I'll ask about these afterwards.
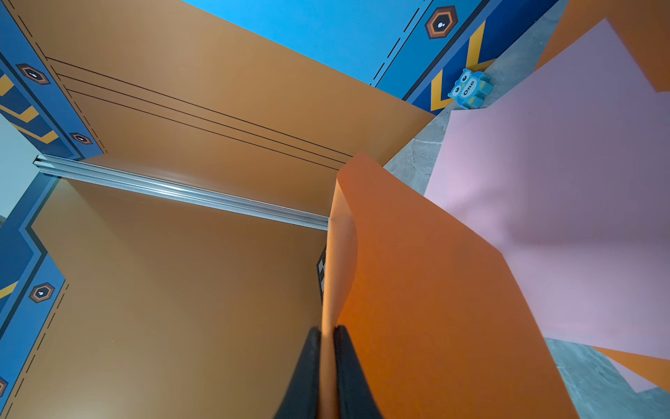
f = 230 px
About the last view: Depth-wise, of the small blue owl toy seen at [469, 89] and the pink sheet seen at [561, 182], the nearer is the pink sheet.
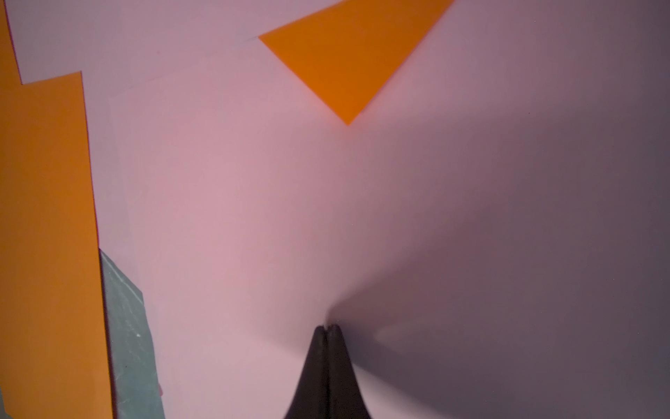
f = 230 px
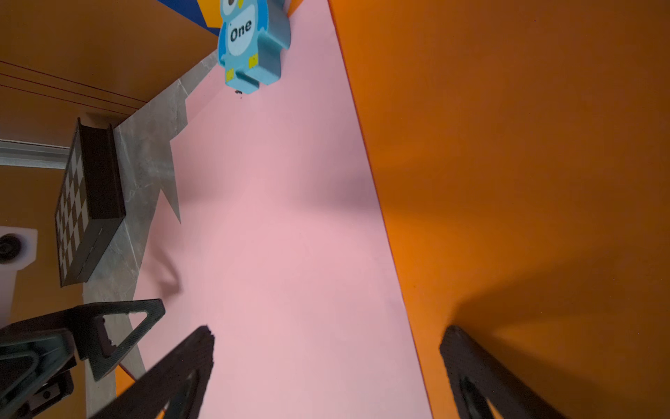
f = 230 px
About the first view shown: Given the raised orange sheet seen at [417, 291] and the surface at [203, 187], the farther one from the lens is the surface at [203, 187].
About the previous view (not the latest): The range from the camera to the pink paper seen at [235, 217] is 11.2 centimetres.
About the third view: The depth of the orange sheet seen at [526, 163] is 8.6 centimetres.
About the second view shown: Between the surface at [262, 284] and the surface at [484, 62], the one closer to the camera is the surface at [484, 62].
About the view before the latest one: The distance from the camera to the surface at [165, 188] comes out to 12.7 centimetres.
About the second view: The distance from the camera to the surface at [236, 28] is 10.2 centimetres.
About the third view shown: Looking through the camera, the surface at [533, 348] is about 8.5 centimetres away.
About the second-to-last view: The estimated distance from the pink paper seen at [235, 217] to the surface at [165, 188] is 4.8 centimetres.
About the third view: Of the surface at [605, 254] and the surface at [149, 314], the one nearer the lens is the surface at [605, 254].
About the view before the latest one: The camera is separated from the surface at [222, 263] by 11.8 centimetres.
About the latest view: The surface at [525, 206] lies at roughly 8.6 centimetres from the camera.
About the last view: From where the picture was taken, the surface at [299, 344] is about 15.1 centimetres away.
